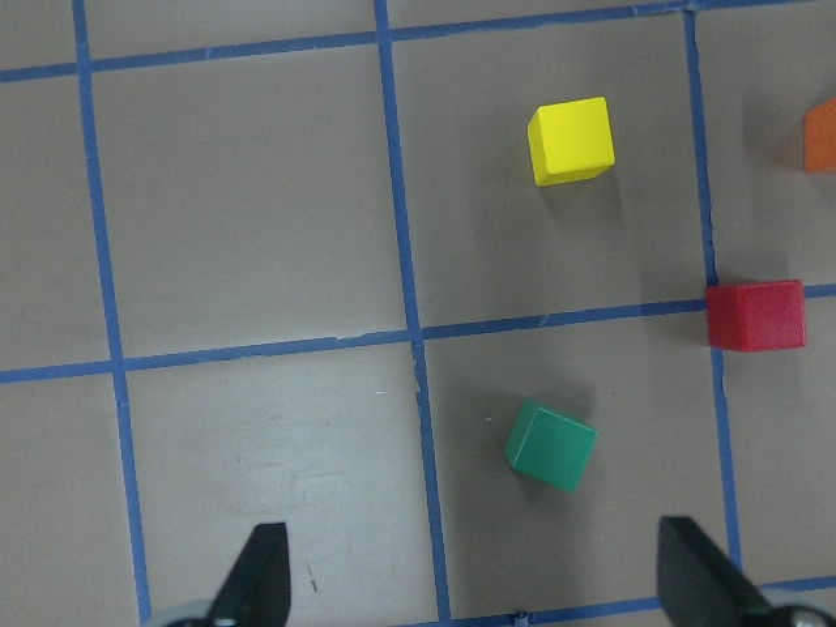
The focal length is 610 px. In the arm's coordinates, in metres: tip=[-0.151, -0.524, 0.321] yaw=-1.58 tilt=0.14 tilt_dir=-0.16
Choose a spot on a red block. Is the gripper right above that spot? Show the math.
Red block: at (753, 316)
Spot straight below the gripper: (433, 396)
Error right in the image ≈ 0.231 m
Error up in the image ≈ 0.058 m
Image right, in the arm's axes = (cos(yaw), sin(yaw)) = (cos(-1.58), sin(-1.58)) = (-0.009, -1.000)
Image up, in the arm's axes = (-sin(yaw), cos(yaw)) = (1.000, -0.009)
Move = error right × image right + error up × image up = 0.231 × (-0.009, -1.000) + 0.058 × (1.000, -0.009) = (0.056, -0.232) m
New position = tip + move = (-0.151, -0.524) + (0.056, -0.232) = (-0.095, -0.756) m
Distance to move = √(0.056² + (-0.232)²) = 0.239 m
Lined up (within 0.02 m)? 0.239 ≥ 0.02, so no
